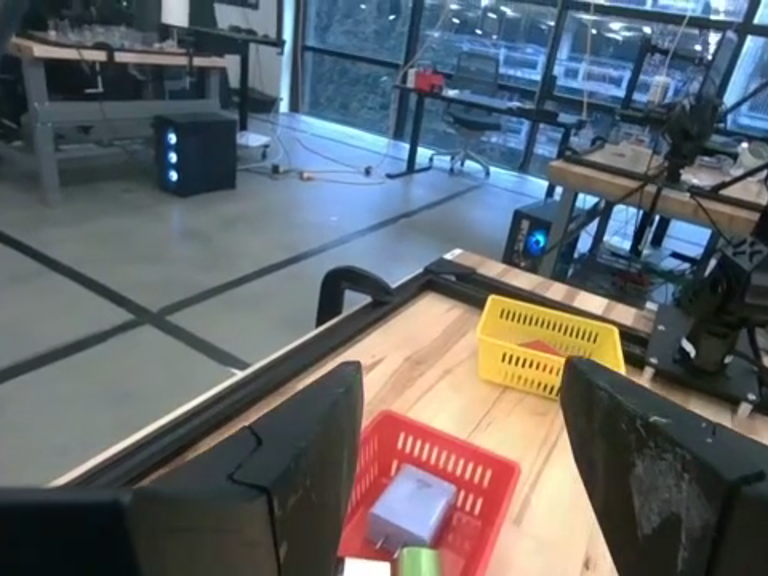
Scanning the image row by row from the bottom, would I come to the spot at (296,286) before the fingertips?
No.
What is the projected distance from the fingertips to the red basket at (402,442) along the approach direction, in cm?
Approximately 23.9 cm.
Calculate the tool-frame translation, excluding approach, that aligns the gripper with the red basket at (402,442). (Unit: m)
It's 0.025 m to the left and 0.188 m down.
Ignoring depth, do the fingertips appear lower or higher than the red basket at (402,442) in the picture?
The fingertips are higher in the picture.
